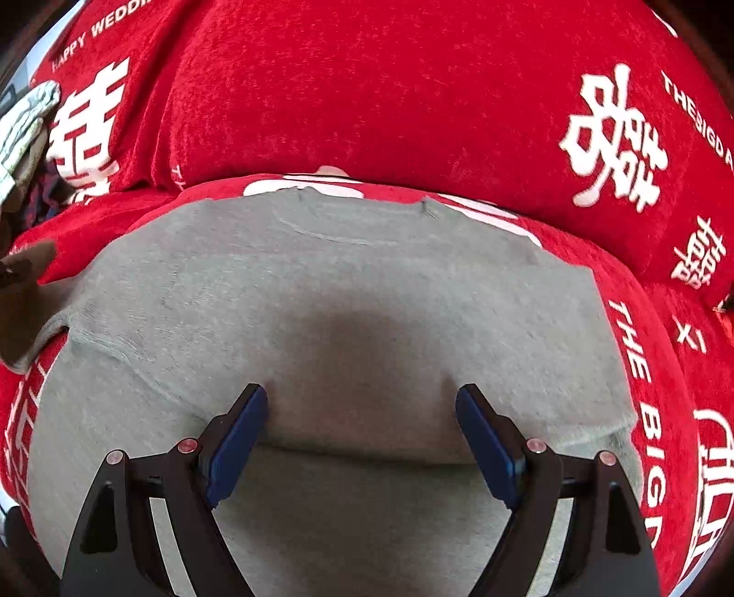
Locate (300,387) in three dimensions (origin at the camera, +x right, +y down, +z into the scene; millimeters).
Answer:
(-29, 36, 132)

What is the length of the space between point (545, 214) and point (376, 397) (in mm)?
312

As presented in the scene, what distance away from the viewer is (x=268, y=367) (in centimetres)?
13.8

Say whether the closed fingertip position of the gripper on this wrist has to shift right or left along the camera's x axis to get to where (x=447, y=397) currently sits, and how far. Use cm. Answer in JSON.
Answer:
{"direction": "right", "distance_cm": 4.2}

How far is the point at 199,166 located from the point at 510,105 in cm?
38.9

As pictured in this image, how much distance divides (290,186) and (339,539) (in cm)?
32.4

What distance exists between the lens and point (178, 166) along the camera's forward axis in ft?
1.022

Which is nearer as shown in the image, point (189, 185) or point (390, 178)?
point (390, 178)

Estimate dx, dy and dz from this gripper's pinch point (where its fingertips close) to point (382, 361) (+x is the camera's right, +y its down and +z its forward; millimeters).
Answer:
(10, -12, 15)

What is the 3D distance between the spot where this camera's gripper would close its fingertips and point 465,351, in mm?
64

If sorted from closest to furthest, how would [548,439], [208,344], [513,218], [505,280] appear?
[548,439] → [208,344] → [505,280] → [513,218]

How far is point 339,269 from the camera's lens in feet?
0.612

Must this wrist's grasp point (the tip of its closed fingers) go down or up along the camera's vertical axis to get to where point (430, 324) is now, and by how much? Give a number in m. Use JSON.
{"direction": "up", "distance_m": 0.030}

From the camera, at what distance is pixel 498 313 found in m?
0.168

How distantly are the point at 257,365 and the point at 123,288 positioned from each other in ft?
0.482

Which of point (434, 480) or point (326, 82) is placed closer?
point (434, 480)

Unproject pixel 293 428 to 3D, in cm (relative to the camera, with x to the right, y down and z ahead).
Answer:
(-3.0, 5.2, 11.7)

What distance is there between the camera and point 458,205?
0.285 metres

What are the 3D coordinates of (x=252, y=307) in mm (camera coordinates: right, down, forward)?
(-66, -3, 164)

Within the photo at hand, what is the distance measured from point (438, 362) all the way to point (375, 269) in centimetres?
7.6

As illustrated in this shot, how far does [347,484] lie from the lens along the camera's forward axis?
10.5cm

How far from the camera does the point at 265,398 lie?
0.366 ft

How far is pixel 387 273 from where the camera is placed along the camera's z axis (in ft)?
0.601

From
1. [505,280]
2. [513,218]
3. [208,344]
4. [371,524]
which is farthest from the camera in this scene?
[513,218]

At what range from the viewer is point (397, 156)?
26.7cm

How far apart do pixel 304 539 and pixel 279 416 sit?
0.194 ft

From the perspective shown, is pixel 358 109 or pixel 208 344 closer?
pixel 208 344
